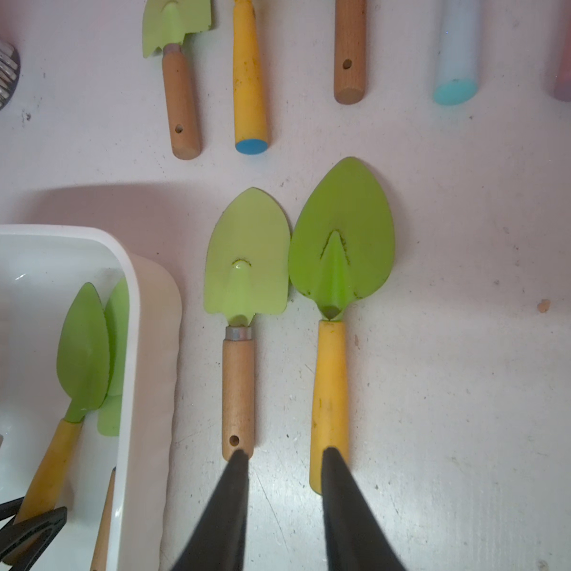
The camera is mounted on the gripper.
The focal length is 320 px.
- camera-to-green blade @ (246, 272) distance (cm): 23.7
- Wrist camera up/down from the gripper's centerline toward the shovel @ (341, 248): up
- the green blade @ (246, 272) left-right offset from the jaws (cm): 2.9 to the left
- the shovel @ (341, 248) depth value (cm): 20.5
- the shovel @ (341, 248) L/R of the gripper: right
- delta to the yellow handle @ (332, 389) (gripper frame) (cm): 2.9 to the right, then 5.4 down, then 8.8 forward
